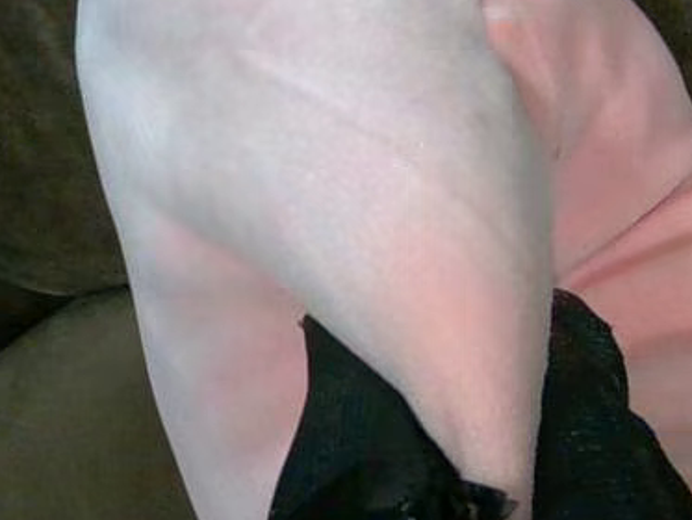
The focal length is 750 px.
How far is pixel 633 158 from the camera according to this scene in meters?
0.131

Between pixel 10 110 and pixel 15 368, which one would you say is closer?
pixel 10 110

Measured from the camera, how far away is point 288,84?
7.6 cm

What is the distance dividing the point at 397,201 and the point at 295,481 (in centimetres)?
2.4

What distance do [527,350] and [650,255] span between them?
8.0 centimetres

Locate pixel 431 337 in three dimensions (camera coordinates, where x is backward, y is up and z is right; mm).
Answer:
(-61, -6, 7)

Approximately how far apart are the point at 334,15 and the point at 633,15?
8.3 cm

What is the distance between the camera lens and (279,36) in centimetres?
8.2

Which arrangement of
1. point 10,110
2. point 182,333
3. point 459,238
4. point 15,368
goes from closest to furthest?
point 459,238 → point 182,333 → point 10,110 → point 15,368

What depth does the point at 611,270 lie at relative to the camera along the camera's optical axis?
0.426ft

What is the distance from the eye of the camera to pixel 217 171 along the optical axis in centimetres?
8.4

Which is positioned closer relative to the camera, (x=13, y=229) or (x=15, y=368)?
(x=13, y=229)

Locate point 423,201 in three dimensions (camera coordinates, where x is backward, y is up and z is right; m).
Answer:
(-0.062, 0.005, 0.007)

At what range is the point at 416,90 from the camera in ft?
0.227

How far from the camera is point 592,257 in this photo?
5.06 inches

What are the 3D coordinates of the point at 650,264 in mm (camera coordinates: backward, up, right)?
(-131, -1, 54)

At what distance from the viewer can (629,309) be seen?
128mm

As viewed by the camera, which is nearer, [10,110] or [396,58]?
[396,58]

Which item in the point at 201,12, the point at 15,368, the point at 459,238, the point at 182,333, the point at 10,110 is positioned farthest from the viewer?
the point at 15,368

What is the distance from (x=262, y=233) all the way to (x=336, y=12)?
0.025m

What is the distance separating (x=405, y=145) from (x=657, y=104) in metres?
0.089

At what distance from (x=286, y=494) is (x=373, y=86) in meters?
0.037

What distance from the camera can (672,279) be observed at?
0.130m
